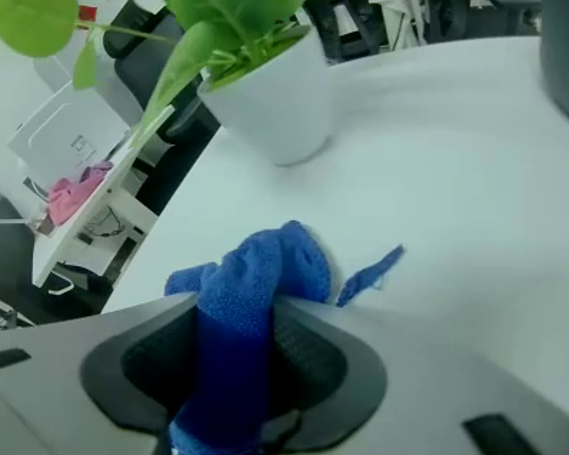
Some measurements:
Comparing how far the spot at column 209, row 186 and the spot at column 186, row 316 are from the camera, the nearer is the spot at column 186, row 316.
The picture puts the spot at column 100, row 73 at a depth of 66.6 cm.
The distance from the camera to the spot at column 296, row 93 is 11.9 cm.
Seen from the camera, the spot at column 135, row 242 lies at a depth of 140.6 cm.
